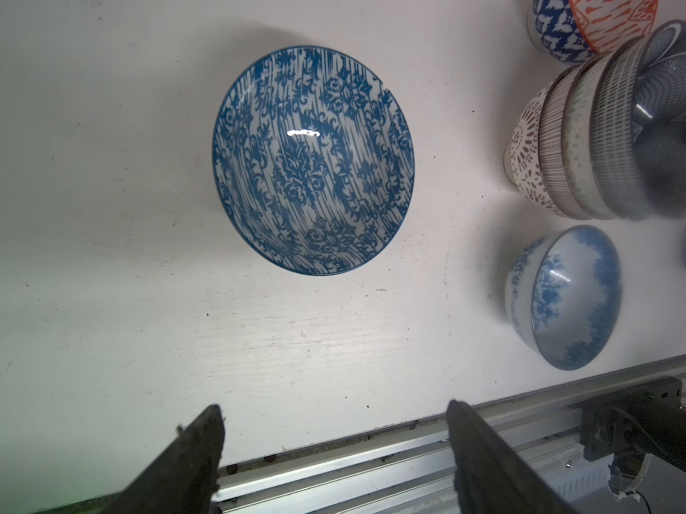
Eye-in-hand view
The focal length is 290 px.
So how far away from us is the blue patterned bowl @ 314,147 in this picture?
Approx. 205 mm
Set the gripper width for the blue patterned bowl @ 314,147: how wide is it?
Approx. 116 mm
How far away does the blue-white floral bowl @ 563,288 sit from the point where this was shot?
Approx. 295 mm
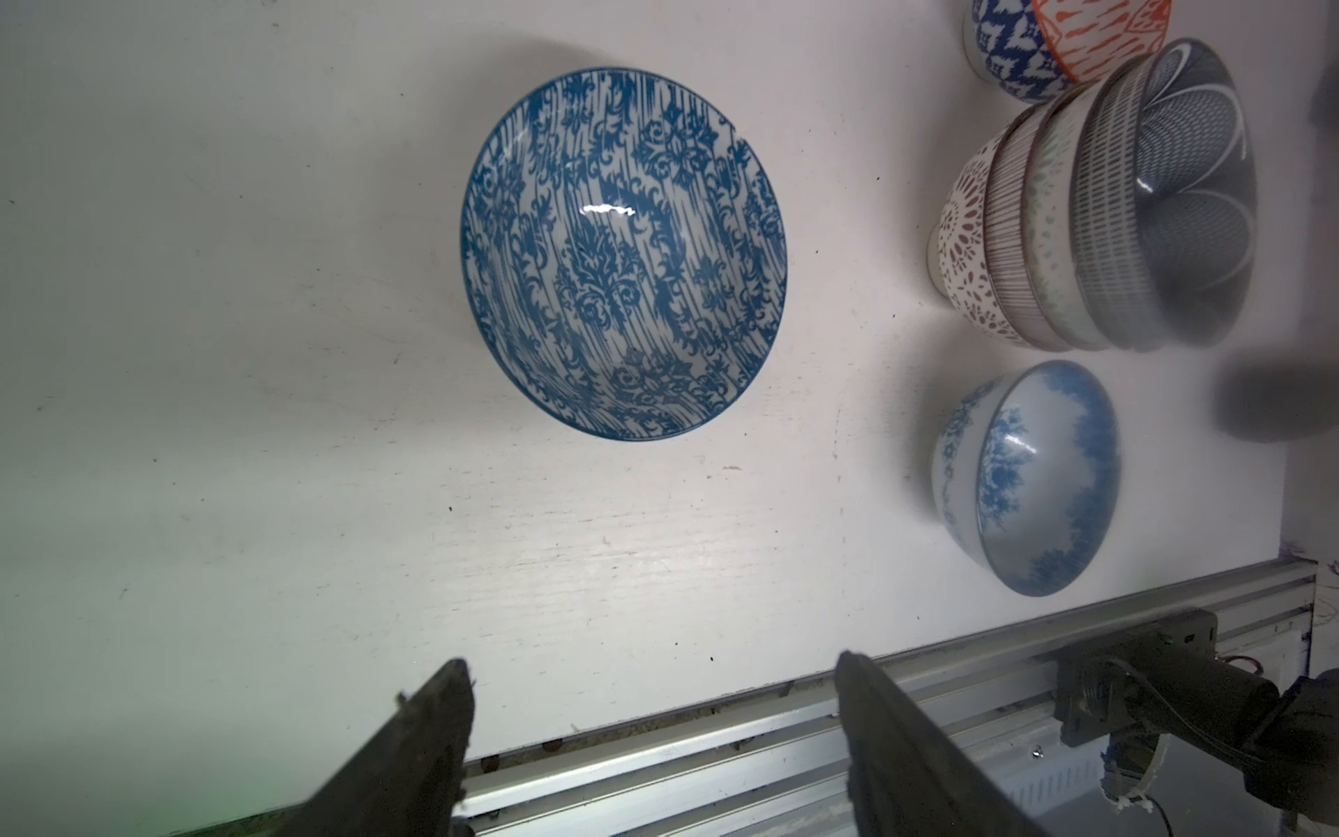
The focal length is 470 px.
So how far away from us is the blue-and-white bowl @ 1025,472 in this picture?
Approx. 298 mm
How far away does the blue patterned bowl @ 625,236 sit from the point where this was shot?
Approx. 206 mm
